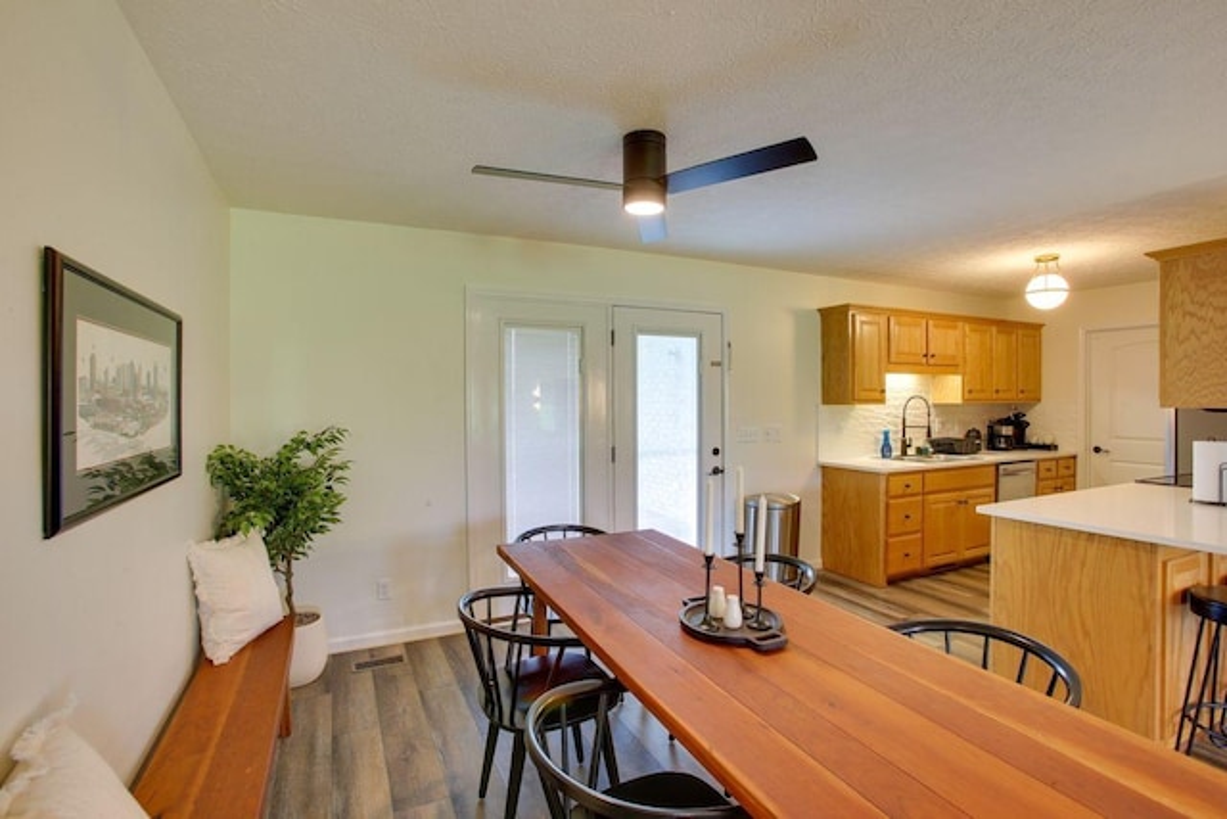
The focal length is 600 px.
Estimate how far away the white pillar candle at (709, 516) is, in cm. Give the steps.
Endpoints: (709, 476), (709, 556)
Actual size ≈ 22.4 cm
Size in pixels = 556 - 476 = 80 px
Distance = focal length × actual size / size in pixels = 600 × 22.4 / 80 = 168.0 cm
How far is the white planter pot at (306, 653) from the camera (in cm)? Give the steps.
Endpoints: (312, 607), (304, 686)
Actual size ≈ 37.8 cm
Size in pixels = √((312 - 304)² + (686 - 607)²) = 79 px
Distance = focal length × actual size / size in pixels = 600 × 37.8 / 79 = 287.1 cm
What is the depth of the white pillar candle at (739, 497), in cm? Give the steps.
Endpoints: (740, 466), (740, 537)
Actual size ≈ 20.5 cm
Size in pixels = 537 - 466 = 71 px
Distance = focal length × actual size / size in pixels = 600 × 20.5 / 71 = 173.2 cm
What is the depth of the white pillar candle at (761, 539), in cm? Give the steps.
Endpoints: (763, 494), (758, 574)
Actual size ≈ 20.6 cm
Size in pixels = √((763 - 758)² + (574 - 494)²) = 80 px
Distance = focal length × actual size / size in pixels = 600 × 20.6 / 80 = 154.5 cm
